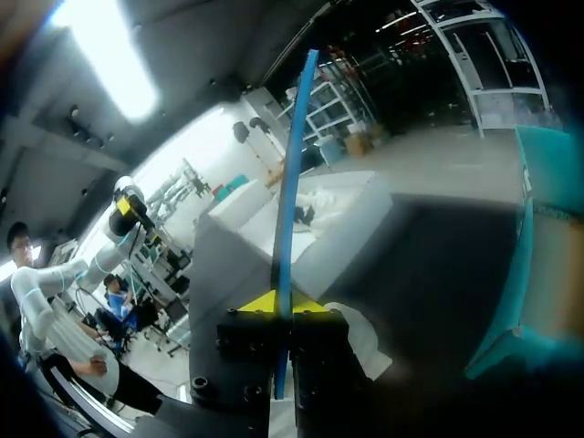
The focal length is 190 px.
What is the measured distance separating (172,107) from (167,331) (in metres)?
4.526

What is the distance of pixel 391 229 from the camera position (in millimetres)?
354

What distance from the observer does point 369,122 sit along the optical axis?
2772 millimetres

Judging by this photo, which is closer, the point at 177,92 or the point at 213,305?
the point at 213,305

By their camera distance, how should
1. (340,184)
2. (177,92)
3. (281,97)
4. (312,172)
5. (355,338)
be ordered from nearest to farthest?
(355,338)
(340,184)
(312,172)
(177,92)
(281,97)

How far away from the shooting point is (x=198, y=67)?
2.670m

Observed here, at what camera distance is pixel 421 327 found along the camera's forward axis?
0.576 ft

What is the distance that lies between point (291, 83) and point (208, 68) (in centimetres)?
213.4

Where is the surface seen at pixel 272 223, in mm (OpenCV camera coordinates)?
(-48, 11, 671)

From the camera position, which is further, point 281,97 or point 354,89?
point 281,97

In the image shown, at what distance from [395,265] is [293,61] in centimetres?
495.9

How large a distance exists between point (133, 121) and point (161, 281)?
3432 mm

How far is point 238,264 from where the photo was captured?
0.676 m

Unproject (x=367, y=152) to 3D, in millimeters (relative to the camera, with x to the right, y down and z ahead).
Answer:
(1340, -1109, 2848)

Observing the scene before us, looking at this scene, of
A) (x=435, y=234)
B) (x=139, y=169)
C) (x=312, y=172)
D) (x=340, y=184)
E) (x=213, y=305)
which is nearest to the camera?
(x=435, y=234)

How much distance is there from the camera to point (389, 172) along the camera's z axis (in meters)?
1.989

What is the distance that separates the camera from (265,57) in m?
3.088

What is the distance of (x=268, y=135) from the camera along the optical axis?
14.471ft

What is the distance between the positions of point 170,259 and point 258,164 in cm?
294.2

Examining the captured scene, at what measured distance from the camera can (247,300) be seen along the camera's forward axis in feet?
1.503

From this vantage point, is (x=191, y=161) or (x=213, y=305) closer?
(x=213, y=305)

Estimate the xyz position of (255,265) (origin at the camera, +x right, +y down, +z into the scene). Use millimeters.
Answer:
(-94, 143, 584)

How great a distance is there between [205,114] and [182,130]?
679 mm
